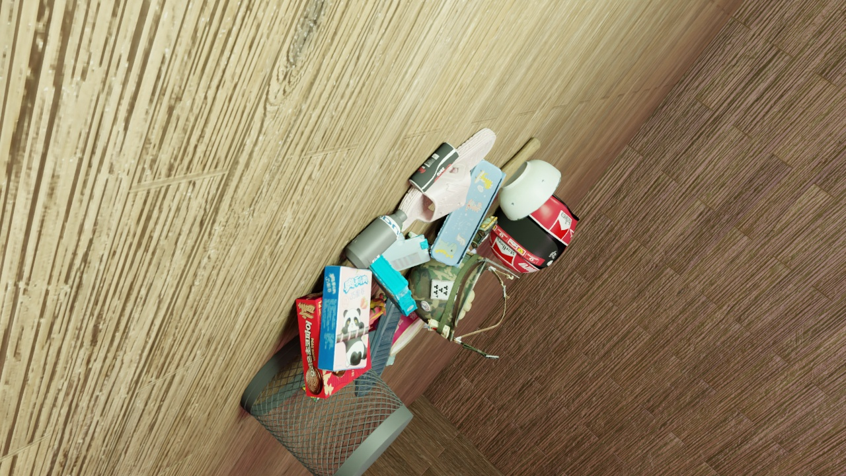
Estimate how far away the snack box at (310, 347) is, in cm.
96.2
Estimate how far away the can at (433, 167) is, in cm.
91.5
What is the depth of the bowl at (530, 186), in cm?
135.3
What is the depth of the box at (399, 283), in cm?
107.4
